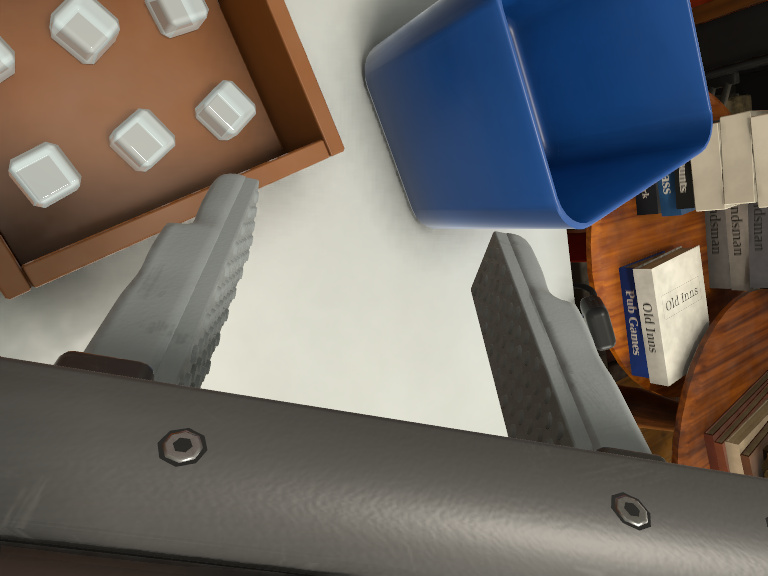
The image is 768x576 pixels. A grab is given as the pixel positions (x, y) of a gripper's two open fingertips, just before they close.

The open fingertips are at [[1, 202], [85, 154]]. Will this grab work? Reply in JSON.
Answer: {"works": true}

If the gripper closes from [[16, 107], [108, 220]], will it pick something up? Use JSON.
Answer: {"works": true}

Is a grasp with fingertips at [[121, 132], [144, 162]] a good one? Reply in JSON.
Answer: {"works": false, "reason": "too_narrow"}

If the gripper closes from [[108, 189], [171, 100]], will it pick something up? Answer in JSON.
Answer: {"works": true}

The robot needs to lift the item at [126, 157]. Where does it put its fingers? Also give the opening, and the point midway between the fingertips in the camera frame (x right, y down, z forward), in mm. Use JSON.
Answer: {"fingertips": [[104, 110], [174, 173]], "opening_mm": 50, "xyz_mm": [-145, -86, 337]}

